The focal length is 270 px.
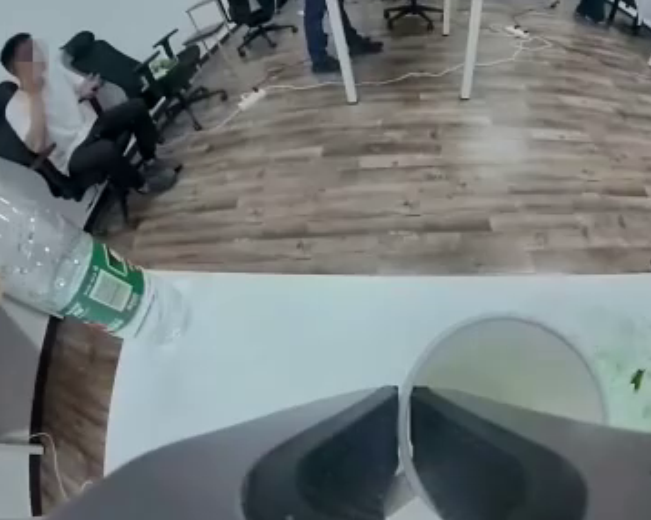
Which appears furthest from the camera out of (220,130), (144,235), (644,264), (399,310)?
(220,130)

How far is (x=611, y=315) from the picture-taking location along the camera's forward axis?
15.5 centimetres

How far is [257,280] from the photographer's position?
10.94 inches

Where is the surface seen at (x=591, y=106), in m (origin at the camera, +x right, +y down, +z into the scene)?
(1.671, -1.047, 1.106)

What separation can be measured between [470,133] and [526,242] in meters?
0.708

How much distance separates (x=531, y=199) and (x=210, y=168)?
183.6cm

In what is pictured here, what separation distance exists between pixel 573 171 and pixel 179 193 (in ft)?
7.430

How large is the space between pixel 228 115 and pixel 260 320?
2173 mm

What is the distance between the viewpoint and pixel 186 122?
2.128m

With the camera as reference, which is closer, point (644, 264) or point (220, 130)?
point (644, 264)

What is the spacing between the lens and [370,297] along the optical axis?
0.236 m

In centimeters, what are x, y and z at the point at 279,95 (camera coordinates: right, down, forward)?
(-38.9, -120.8, 190.5)

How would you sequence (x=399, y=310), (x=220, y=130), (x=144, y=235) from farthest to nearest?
(x=220, y=130) → (x=144, y=235) → (x=399, y=310)

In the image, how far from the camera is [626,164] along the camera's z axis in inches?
34.75

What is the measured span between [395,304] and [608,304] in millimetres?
197

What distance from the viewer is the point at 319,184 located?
138.0 centimetres

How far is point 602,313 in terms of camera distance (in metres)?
0.158

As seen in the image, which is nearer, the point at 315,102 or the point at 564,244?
the point at 564,244

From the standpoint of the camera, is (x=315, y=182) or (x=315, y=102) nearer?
(x=315, y=182)

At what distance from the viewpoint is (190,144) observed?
76.38 inches

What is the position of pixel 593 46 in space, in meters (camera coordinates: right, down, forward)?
(2.374, -2.102, 1.377)

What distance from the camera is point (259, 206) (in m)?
1.433

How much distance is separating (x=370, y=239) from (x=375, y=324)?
0.958m
